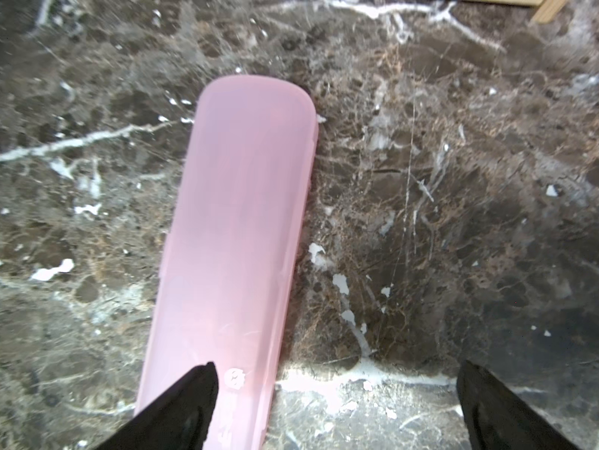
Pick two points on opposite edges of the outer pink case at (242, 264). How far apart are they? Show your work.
True size ≈ 8.7 cm
Opposite edges: (164, 250), (292, 273)
Size in pixels = √((292 − 164)² + (273 − 250)²) = 130 px
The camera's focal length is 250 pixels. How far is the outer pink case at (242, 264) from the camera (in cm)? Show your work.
Depth = focal length × true size / size in pixels = 250 × 8.7 / 130 = 16.7 cm
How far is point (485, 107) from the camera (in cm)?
15.8
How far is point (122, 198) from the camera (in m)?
0.17
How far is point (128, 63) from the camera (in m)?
0.18
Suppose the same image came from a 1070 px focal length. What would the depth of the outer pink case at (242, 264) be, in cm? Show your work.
Depth = focal length × true size / size in pixels = 1070 × 8.7 / 130 = 71.6 cm
